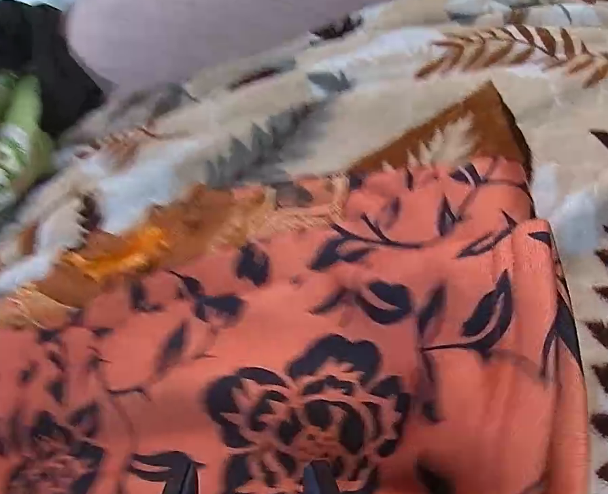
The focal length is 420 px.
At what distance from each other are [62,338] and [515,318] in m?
0.23

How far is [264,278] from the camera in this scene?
0.19m

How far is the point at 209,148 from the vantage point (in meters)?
0.31

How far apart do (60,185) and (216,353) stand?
1.267 feet

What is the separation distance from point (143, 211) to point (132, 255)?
0.05 m

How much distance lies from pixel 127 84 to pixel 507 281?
1.503 feet

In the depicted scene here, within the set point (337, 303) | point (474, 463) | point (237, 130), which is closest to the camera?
point (474, 463)

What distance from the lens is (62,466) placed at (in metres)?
0.14

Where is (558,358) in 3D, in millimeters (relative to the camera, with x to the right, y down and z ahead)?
(76, 27, 104)

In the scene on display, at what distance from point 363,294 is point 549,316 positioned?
73mm

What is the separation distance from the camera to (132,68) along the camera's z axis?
0.43 meters

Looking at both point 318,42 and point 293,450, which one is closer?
point 293,450

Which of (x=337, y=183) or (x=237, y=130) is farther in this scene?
(x=237, y=130)

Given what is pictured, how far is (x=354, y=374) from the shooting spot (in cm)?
14.0

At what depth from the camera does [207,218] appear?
25.1 cm

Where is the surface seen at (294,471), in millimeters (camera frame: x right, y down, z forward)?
(-2, 74, 124)

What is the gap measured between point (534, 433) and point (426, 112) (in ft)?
0.71

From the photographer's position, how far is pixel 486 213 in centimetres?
15.4

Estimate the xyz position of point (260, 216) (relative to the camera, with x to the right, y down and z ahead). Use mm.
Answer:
(-24, -17, 235)

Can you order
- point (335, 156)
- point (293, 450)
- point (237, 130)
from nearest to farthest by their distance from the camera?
1. point (293, 450)
2. point (335, 156)
3. point (237, 130)

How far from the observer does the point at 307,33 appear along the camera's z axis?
0.40 metres

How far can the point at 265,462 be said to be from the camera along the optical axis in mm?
127

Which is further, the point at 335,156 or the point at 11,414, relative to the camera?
the point at 335,156
